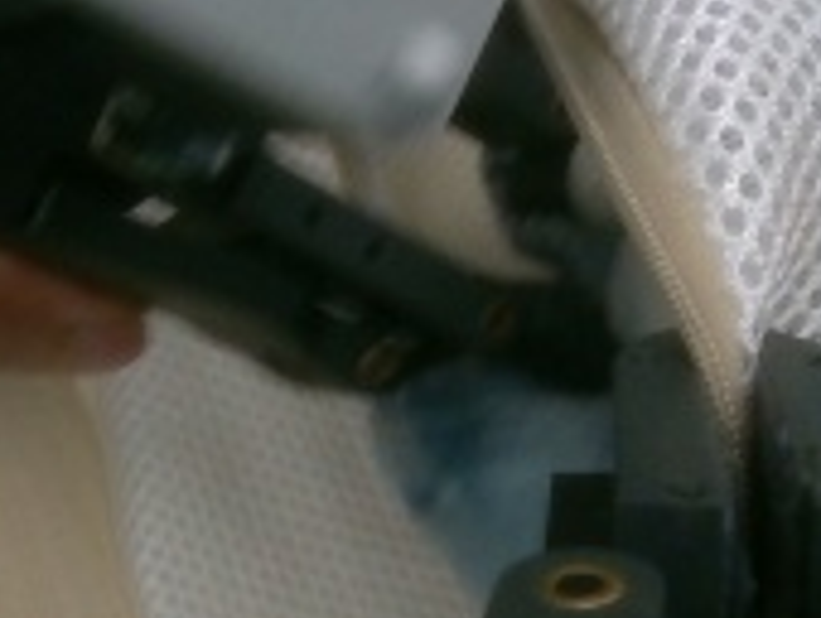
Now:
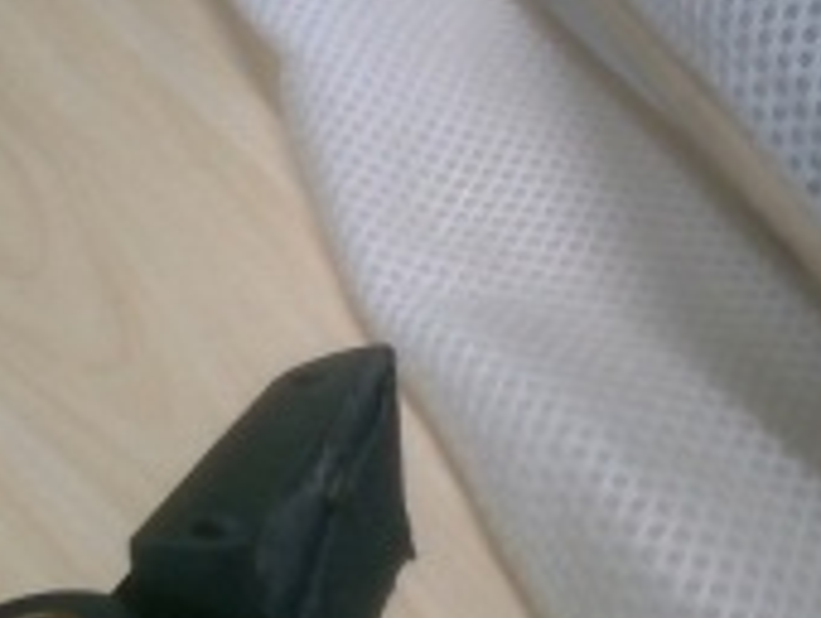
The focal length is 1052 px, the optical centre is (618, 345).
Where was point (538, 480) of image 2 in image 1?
out of view
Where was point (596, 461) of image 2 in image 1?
out of view
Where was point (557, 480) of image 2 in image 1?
out of view
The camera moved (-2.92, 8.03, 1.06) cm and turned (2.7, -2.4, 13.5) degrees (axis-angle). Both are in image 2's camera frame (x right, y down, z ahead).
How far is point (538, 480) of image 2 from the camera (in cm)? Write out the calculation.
In image 1: out of view, so can't triangulate
Depth by eye: about 17.9 cm
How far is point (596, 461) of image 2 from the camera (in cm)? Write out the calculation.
In image 1: out of view, so can't triangulate
Depth by eye: about 17.8 cm
